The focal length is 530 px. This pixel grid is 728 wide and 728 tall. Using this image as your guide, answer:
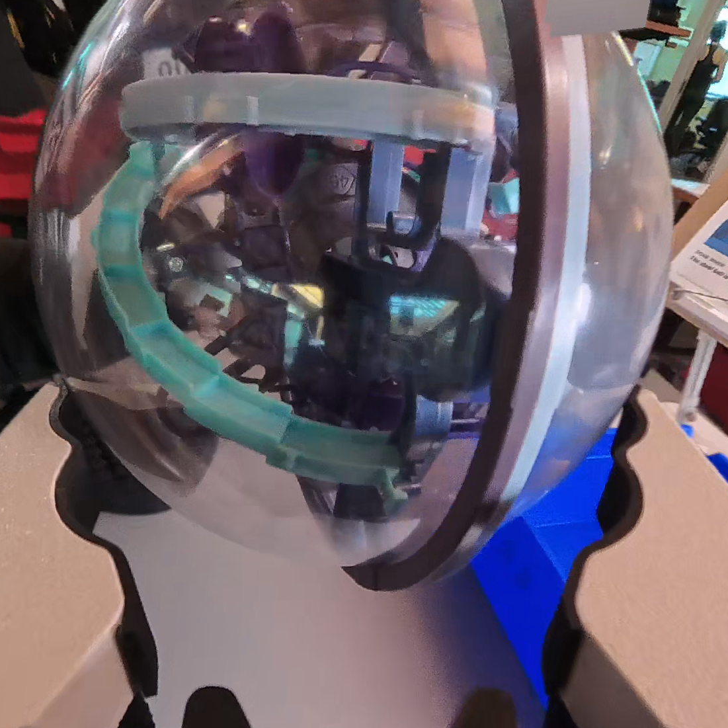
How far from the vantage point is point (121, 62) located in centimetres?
10.7

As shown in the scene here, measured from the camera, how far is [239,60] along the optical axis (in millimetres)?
100

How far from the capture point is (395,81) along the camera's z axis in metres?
0.091

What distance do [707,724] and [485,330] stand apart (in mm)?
58

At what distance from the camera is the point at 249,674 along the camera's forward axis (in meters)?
0.314

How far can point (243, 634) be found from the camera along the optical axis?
1.095ft

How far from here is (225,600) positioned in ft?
1.155

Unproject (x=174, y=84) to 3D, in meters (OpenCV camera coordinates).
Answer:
(-0.032, -0.046, 0.093)

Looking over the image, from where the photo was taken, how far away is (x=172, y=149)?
0.097 metres

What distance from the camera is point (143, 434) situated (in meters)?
0.109

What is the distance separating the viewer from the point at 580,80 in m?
0.084

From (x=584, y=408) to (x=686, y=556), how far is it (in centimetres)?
2.9

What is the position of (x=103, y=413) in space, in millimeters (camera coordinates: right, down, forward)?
(-56, 11, 111)

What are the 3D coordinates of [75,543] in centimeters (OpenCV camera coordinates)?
(-4.3, 2.7, 7.6)
